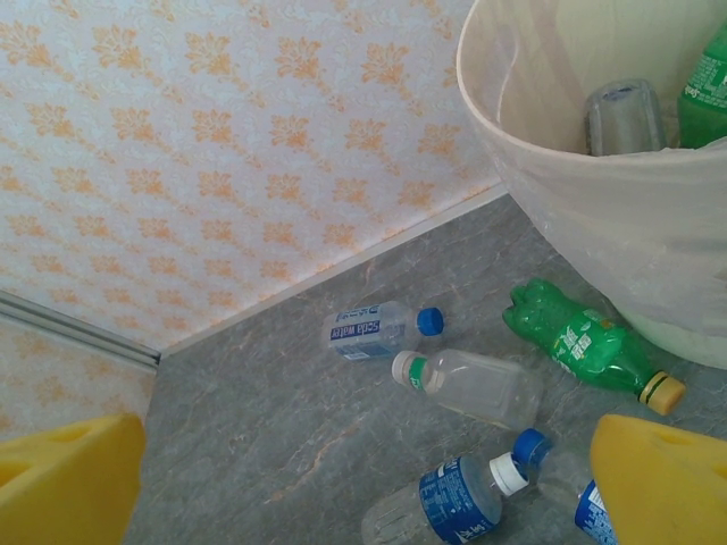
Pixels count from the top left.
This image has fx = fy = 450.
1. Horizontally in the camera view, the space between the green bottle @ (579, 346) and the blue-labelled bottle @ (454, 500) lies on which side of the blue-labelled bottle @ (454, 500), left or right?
right
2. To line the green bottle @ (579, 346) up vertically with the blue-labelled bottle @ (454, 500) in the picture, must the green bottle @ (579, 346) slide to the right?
no
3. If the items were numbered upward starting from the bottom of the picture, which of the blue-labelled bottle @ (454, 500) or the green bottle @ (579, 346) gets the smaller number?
the blue-labelled bottle
